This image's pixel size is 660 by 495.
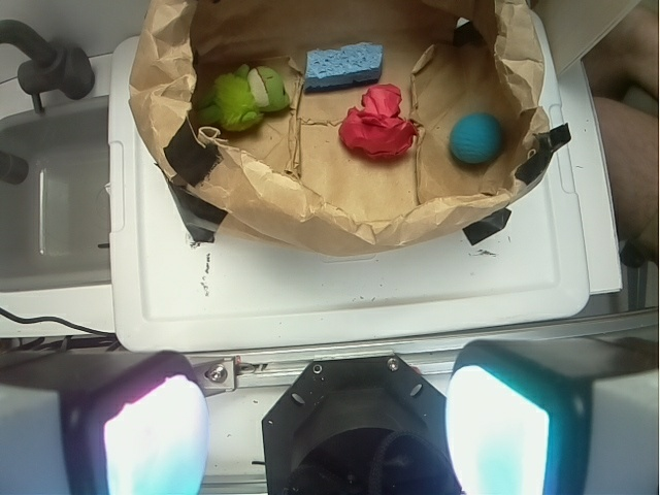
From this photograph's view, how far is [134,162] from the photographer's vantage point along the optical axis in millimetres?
296

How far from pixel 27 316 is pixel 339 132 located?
326mm

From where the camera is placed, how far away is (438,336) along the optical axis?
0.904 feet

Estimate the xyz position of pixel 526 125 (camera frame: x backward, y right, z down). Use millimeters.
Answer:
(-206, 134, -80)

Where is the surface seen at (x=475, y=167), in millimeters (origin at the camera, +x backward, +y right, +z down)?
(-289, 140, -73)

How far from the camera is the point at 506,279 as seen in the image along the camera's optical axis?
278 millimetres

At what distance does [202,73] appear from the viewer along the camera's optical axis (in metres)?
0.292

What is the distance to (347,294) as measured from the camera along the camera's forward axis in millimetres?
281

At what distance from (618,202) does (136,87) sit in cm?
55.0

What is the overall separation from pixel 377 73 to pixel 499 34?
109 millimetres

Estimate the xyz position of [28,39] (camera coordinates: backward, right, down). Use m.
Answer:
(-0.254, -0.242, -0.180)

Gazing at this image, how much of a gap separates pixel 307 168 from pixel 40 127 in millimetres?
268

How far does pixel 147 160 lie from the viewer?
0.972 feet

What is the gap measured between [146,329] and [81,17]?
28.2 cm

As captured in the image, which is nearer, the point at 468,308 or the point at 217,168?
the point at 217,168

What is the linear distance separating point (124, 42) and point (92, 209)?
6.45 inches

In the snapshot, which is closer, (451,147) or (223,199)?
(223,199)

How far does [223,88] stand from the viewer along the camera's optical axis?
0.926 feet

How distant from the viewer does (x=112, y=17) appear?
0.282 meters

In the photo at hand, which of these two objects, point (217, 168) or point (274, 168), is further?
point (274, 168)

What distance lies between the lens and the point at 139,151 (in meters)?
0.297
